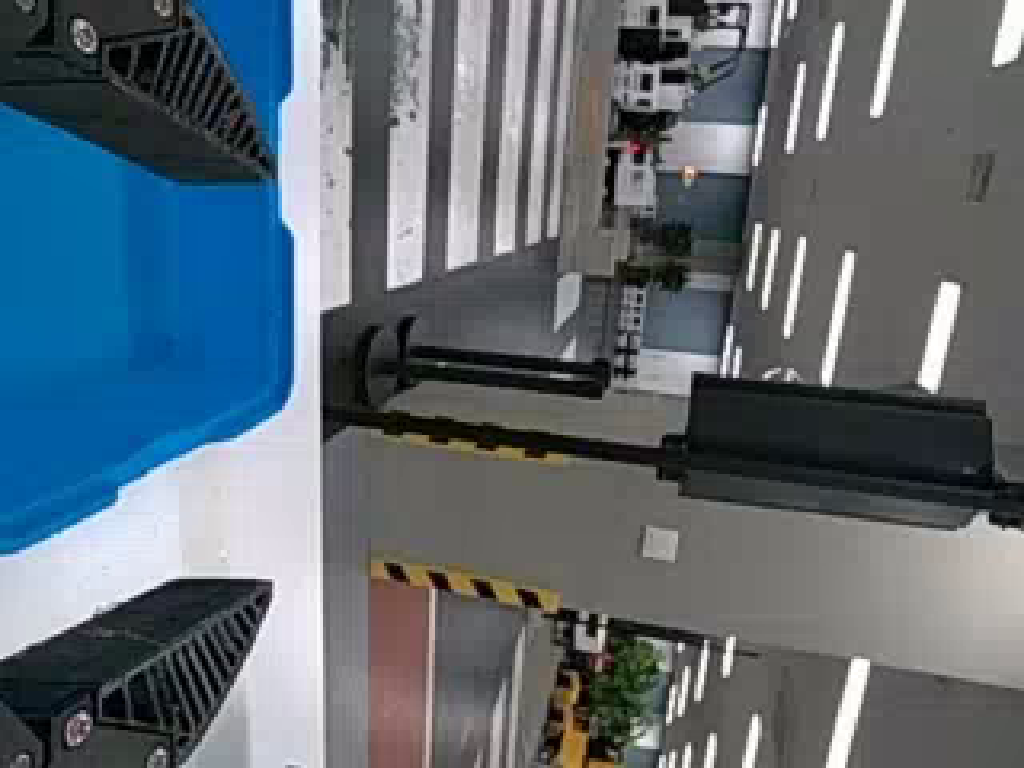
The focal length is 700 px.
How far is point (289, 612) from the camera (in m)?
0.660
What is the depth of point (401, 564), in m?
2.839
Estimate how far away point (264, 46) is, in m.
0.408
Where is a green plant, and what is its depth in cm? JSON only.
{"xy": [622, 686], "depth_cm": 1027.1}
